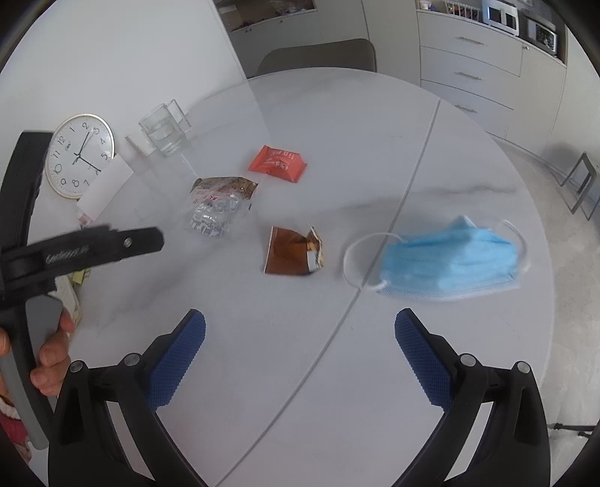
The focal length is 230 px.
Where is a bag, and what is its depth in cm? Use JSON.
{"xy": [219, 204], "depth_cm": 30.6}
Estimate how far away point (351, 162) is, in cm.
30.7
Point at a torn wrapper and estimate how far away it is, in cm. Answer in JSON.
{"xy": [293, 252], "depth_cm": 23.4}
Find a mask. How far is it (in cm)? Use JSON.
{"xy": [450, 260], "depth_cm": 16.7}
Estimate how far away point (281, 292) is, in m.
0.23
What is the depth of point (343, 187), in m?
0.29
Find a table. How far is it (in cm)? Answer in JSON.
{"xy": [375, 124], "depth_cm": 34.8}
